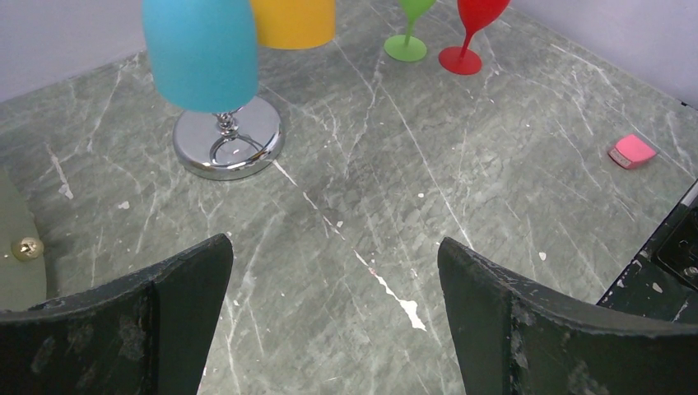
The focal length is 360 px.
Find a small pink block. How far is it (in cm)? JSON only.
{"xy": [631, 152], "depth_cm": 49.1}
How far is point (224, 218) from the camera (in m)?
0.422
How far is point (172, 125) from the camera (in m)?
0.495
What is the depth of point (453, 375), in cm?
34.4
